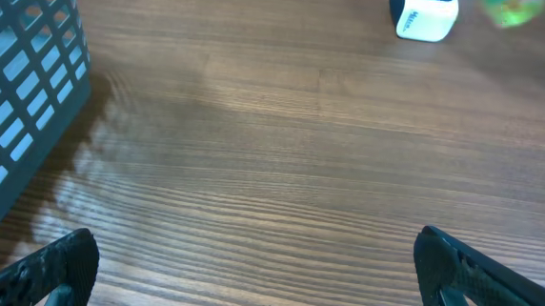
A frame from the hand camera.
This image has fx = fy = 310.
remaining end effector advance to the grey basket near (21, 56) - 18 centimetres.
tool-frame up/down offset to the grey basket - Up: 2 centimetres.
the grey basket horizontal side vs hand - Left.
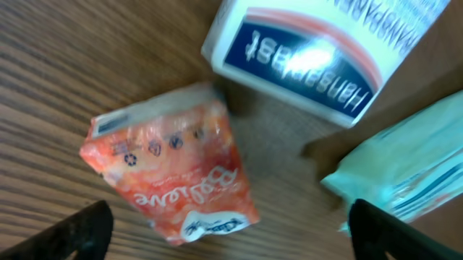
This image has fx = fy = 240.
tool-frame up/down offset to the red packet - Up: 3 centimetres.
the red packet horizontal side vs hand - Left.
